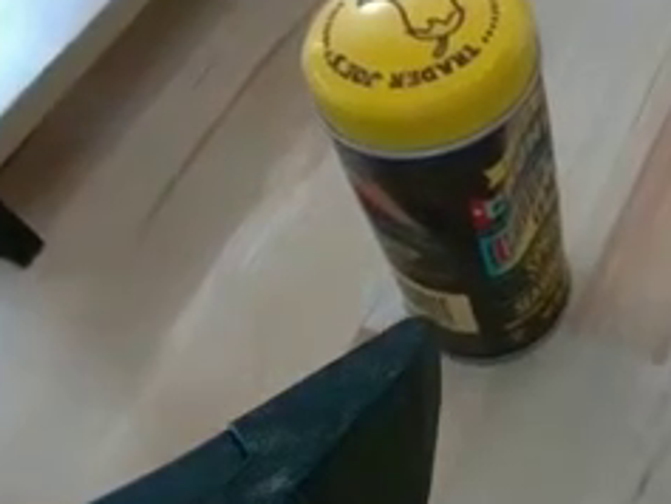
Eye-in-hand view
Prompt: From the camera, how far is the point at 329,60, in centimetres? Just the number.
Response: 18.7

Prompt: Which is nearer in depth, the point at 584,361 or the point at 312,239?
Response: point at 584,361

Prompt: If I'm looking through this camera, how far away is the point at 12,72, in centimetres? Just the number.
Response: 31.5

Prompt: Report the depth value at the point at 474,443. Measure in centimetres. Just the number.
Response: 25.0

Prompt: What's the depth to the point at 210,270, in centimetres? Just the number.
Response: 30.7

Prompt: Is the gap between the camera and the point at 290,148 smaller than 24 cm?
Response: no

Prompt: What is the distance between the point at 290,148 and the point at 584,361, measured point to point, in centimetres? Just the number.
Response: 13.0

